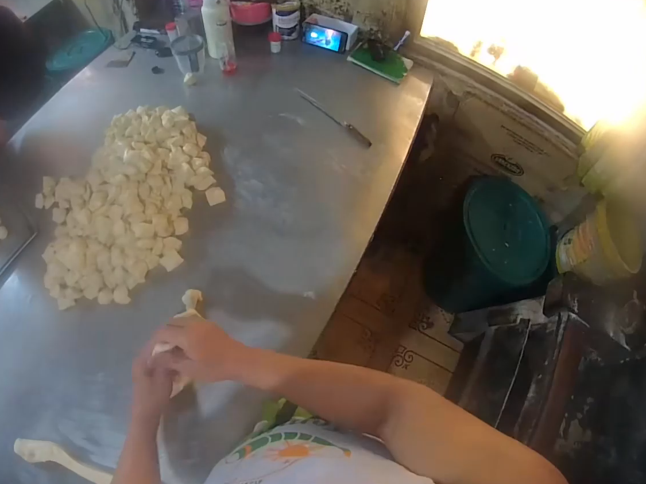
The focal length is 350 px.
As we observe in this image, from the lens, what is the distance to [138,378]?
44.3 centimetres

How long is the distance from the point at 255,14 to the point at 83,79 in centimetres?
66.8

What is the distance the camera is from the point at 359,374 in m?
0.436

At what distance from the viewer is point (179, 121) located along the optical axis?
0.819 m

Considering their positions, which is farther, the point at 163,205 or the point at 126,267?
the point at 163,205

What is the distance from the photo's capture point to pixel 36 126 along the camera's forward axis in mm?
824

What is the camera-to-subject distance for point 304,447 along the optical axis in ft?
1.189

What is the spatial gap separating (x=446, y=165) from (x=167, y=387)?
4.067 feet

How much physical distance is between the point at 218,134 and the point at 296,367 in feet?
2.270

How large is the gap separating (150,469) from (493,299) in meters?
1.401

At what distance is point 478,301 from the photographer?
56.32 inches

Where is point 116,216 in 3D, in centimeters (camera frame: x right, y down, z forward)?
(-44.2, -5.3, 66.8)

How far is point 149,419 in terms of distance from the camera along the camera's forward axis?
431 millimetres

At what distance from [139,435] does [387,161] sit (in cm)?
83.9

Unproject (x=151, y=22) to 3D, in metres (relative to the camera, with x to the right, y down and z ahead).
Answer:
(-0.652, -0.912, 1.112)

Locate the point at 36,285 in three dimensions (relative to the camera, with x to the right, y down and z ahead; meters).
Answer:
(-0.680, 0.120, 0.643)

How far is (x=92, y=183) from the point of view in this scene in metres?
0.677

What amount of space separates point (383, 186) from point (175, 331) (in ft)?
2.058

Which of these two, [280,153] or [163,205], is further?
[280,153]

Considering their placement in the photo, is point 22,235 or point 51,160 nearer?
point 22,235

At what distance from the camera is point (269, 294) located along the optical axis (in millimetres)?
744
